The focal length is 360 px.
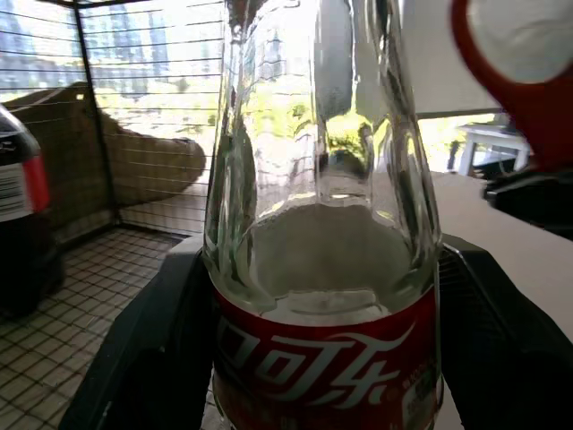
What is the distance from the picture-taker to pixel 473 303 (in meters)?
0.066

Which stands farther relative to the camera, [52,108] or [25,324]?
[52,108]

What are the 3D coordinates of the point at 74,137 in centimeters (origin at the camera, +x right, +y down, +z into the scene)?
(-18.7, -6.9, 31.6)

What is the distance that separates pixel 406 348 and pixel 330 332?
0.015 metres

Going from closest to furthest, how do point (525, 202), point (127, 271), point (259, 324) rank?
point (259, 324) → point (525, 202) → point (127, 271)

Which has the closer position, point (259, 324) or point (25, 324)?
point (259, 324)

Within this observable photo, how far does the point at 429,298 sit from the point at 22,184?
0.703ft

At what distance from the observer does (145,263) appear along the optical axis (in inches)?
11.24

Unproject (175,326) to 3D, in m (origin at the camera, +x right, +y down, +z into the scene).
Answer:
(-0.019, 0.019, 0.060)

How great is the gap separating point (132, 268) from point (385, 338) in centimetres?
25.7

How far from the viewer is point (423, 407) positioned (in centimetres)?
6.8

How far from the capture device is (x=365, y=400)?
0.201ft

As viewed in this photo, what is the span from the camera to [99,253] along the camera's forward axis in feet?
0.981

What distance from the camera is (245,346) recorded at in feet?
0.211

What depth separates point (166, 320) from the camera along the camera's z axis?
61 mm

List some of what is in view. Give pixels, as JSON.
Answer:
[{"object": "bottle", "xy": [323, 252]}]

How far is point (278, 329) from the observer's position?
0.202ft
